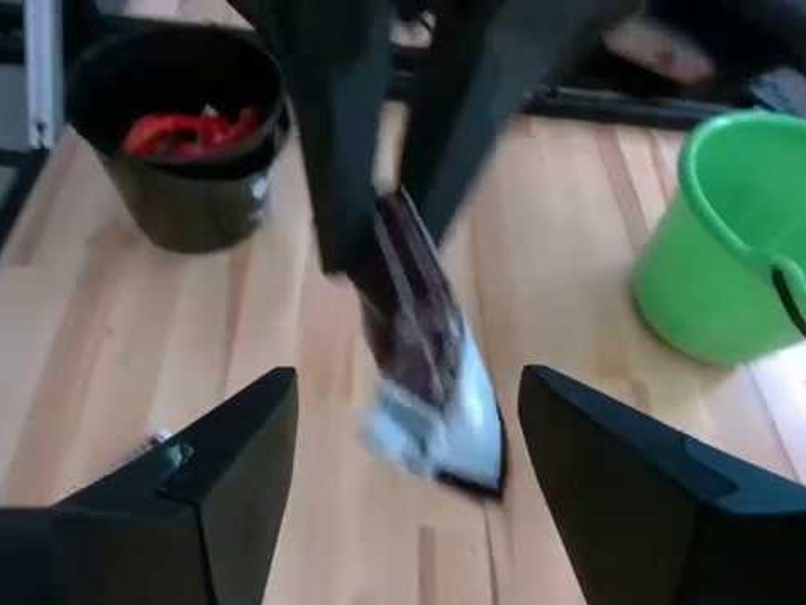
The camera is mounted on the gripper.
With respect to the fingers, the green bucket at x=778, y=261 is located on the right.
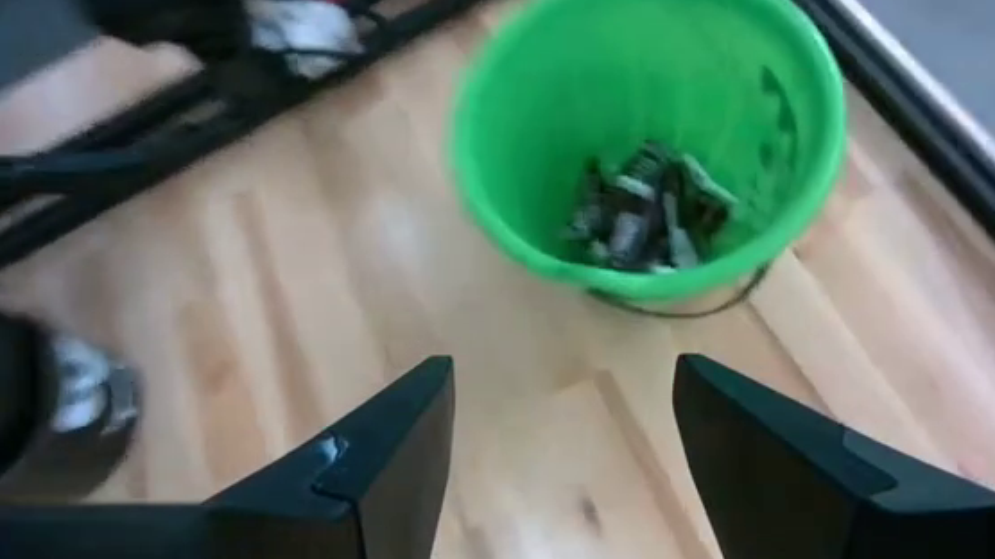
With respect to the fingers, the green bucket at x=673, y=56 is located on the right.
